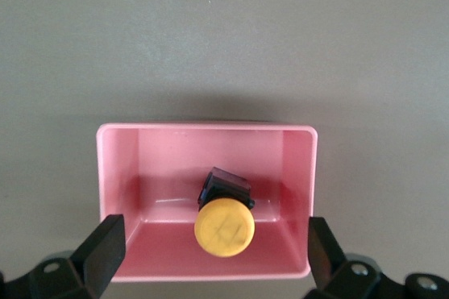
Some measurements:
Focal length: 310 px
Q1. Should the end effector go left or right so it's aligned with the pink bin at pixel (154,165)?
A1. That's left.

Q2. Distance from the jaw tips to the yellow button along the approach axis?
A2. Around 35 mm to go.

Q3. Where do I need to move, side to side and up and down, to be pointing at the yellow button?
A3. Slide 1 mm right and 18 mm down.

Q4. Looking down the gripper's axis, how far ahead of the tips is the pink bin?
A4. Approximately 113 mm.

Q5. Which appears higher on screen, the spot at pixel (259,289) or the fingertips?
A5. In the picture, the fingertips appear higher than the spot at pixel (259,289).

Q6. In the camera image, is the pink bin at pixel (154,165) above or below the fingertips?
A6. The pink bin at pixel (154,165) appears above the fingertips in the camera image.

